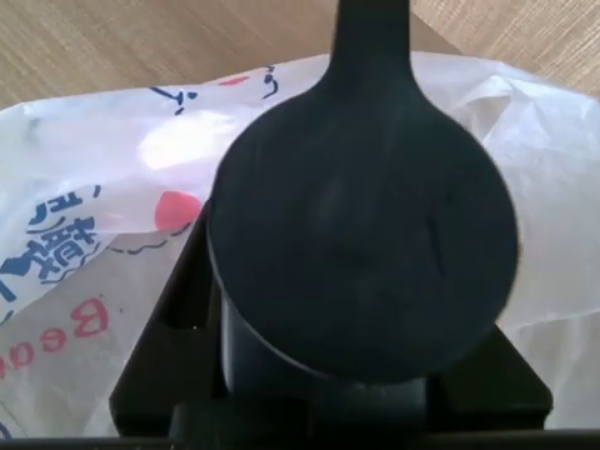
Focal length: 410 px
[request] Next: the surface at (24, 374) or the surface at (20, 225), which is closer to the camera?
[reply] The surface at (20, 225).
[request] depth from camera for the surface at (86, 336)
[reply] 17.5 centimeters.
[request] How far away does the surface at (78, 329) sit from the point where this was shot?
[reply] 17.5 centimeters.
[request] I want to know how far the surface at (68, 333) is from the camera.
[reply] 17.4 centimeters.
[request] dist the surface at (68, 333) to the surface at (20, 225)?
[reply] 5.8 centimeters.
